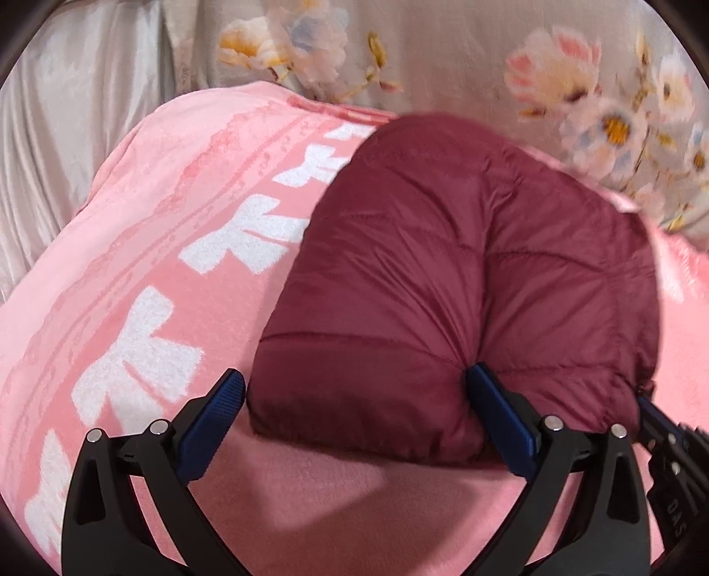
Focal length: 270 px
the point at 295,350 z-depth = 9.1 centimeters
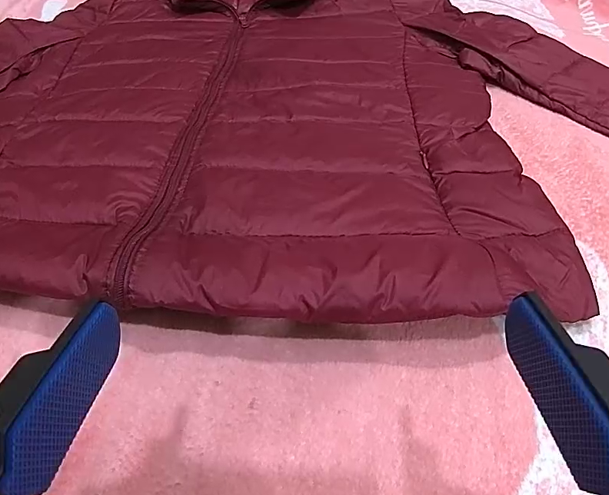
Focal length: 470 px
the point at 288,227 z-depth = 27.0 centimeters
